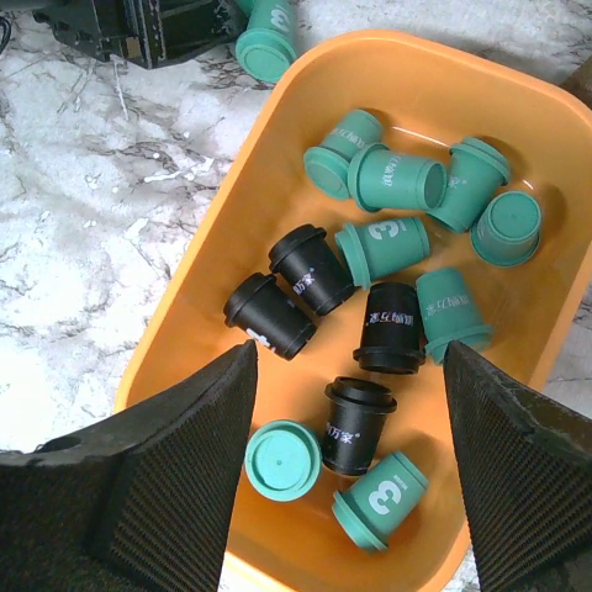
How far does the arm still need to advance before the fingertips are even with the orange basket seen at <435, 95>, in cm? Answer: 15.6 centimeters
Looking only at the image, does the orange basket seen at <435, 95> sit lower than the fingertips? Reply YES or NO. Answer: NO
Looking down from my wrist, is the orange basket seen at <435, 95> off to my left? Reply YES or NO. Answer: NO
